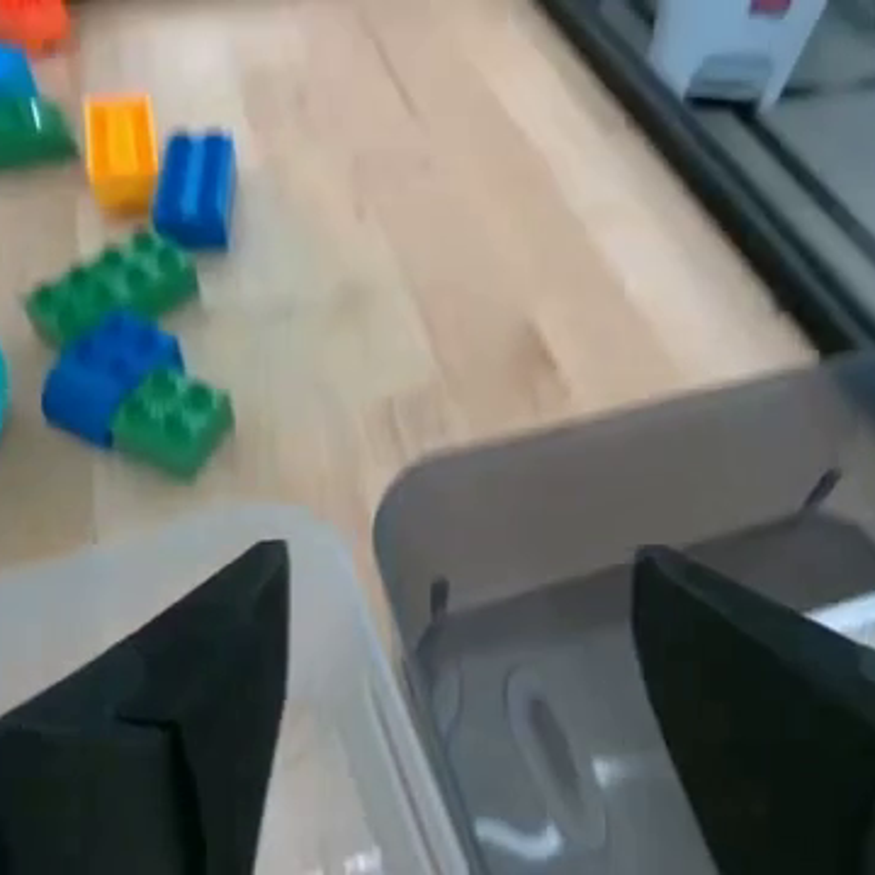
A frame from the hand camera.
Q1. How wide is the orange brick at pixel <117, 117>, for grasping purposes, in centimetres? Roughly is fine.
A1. Maybe 3cm.

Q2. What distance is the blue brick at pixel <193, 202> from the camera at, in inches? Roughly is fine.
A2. 14in from the camera.

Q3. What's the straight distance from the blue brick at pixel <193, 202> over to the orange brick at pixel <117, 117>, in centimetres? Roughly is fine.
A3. Approximately 8cm.

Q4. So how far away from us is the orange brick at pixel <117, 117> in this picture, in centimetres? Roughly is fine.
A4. The camera is 39cm from the orange brick at pixel <117, 117>.

